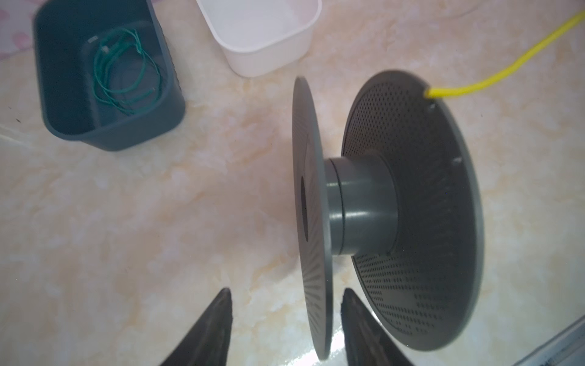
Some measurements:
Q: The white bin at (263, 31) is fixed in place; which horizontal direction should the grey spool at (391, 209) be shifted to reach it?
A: Left
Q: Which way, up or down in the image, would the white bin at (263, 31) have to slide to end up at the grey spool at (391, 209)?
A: Down
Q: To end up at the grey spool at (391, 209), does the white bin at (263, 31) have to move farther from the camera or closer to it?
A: Closer
